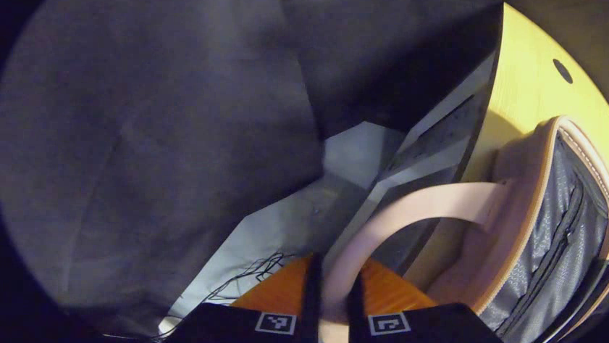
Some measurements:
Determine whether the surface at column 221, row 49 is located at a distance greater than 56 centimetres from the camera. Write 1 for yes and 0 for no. 0
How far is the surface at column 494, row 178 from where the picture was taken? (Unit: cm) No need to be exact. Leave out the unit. 16
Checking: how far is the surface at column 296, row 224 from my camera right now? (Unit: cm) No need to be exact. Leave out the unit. 84
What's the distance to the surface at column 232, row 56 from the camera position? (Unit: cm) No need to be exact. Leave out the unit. 27
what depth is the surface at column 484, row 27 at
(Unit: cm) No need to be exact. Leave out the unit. 29
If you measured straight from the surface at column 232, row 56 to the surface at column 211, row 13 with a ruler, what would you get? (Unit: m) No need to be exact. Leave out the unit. 0.08
